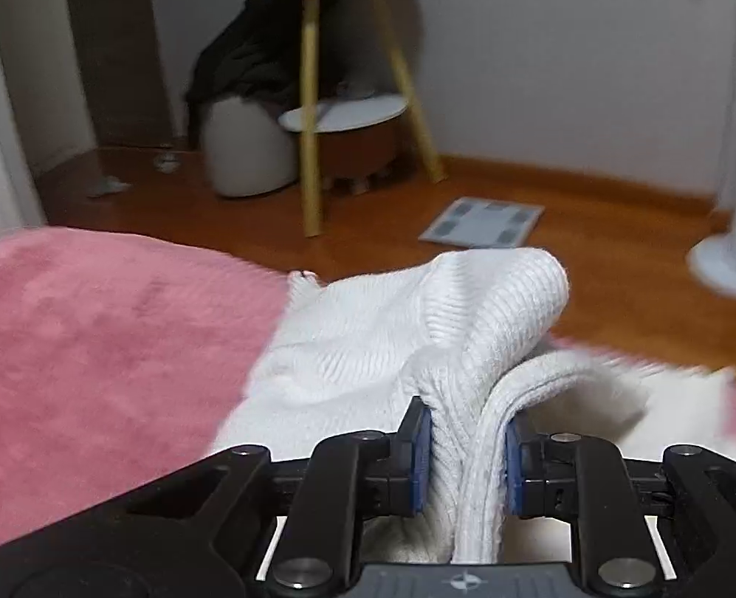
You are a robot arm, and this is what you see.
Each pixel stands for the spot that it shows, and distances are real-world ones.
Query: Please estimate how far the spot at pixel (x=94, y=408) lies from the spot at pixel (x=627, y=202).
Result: roughly 1.55 meters
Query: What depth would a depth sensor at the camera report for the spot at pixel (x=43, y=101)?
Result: roughly 2.69 meters
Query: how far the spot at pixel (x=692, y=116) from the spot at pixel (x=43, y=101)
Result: roughly 3.25 meters
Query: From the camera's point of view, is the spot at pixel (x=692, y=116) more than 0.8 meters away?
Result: yes
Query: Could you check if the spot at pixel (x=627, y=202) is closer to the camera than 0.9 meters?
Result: no
